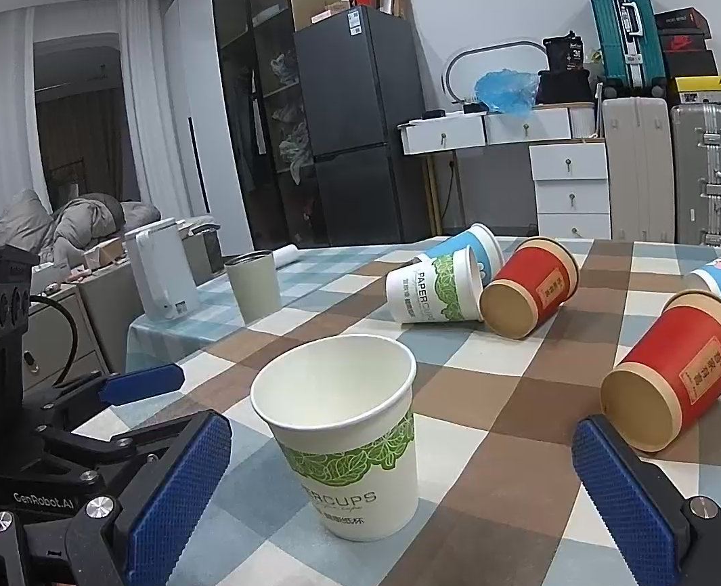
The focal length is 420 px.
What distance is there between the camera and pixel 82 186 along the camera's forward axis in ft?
12.70

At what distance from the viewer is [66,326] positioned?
0.95 m

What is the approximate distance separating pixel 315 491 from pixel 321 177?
8.906 feet

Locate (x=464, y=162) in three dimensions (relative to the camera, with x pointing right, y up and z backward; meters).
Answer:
(0.663, 0.852, -2.562)

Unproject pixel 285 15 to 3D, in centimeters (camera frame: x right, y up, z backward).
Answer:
(-63.3, 214.0, -267.5)

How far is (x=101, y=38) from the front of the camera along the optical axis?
8.957 ft

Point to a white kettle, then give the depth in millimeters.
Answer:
[158,276], 925 millimeters

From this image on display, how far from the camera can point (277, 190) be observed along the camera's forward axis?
351.7cm

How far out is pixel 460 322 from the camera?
0.41 m

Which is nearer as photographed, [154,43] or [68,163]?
[154,43]

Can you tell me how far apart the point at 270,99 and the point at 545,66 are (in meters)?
2.18

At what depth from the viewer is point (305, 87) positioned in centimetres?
253.3

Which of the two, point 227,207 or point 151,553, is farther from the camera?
point 227,207

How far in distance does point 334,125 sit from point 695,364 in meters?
2.60

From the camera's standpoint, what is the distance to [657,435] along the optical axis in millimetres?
172

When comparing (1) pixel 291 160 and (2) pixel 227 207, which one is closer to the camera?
(1) pixel 291 160

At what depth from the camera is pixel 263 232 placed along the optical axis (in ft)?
12.69

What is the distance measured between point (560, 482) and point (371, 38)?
8.173ft
